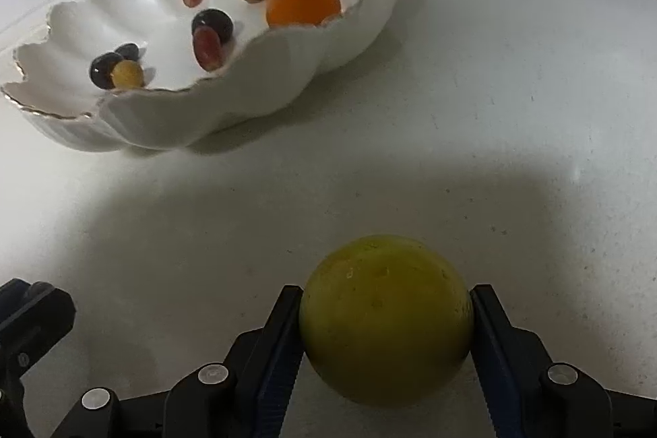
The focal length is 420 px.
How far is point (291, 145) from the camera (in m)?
0.203
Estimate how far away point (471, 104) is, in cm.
21.2
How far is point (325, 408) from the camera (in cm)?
12.4
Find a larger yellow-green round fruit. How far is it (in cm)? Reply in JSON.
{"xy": [386, 320], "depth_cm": 9.0}
